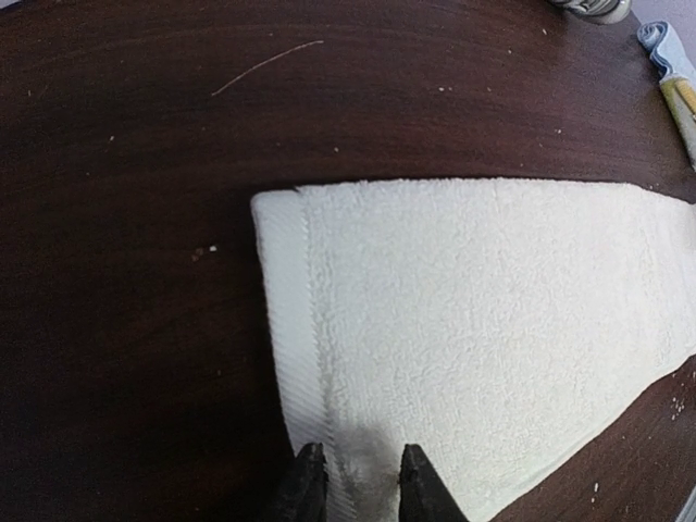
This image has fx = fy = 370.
If the end effector should aim straight at the towel @ <482, 321>, what in-plane move is needed?
a) right by 4.4cm, up by 1.8cm
b) left by 4.4cm, up by 1.8cm
a
What is the forward (approach-axis) distance from the jaw tips to the towel @ <482, 321>?
a) 28.5cm
b) 4.6cm
c) 8.4cm
d) 15.5cm
b
